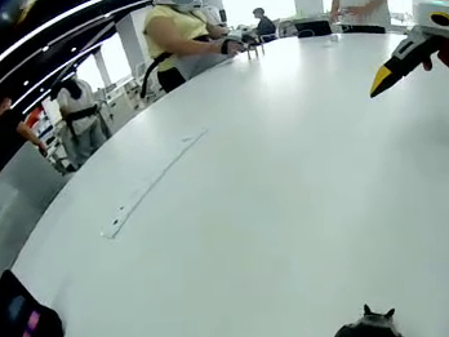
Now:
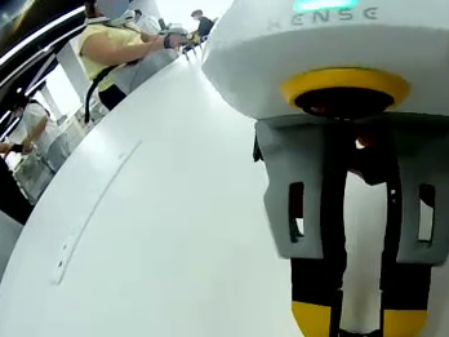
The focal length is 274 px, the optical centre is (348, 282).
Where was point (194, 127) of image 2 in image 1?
[260, 128]
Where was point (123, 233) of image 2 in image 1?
[188, 206]
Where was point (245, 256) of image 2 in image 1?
[302, 247]
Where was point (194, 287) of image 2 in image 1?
[255, 262]
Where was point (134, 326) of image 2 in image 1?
[193, 284]
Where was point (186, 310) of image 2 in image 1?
[246, 279]
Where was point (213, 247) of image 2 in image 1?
[275, 235]
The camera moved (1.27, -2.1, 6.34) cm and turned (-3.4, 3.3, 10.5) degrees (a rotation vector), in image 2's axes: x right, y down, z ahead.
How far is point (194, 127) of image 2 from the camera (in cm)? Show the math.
In image 1: (260, 128)
Lens distortion: too large to triangulate
Depth by eye ~ 34.2 cm
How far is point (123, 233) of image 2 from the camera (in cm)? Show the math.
In image 1: (188, 206)
Lens distortion: too large to triangulate
Depth by eye ~ 24.7 cm
